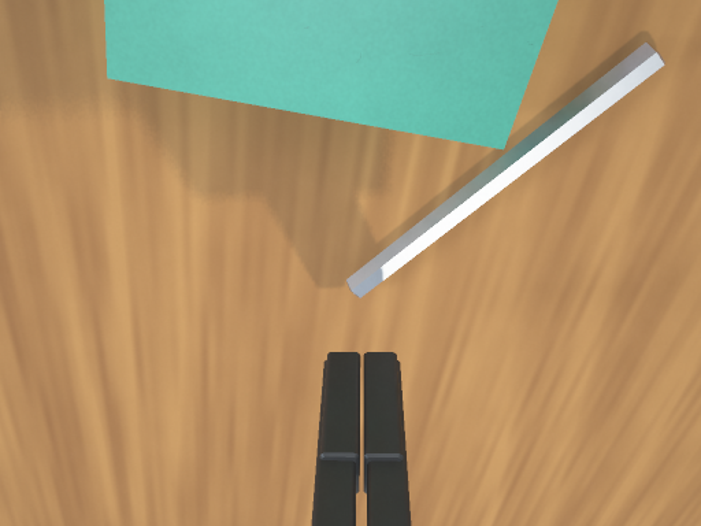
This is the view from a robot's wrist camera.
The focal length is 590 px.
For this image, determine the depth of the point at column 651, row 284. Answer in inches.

About 5.8 inches

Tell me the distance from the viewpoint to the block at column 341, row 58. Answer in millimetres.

About 98 millimetres

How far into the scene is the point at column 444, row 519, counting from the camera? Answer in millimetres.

About 203 millimetres

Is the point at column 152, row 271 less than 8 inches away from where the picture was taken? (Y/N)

Y

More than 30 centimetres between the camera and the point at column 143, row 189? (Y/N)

N

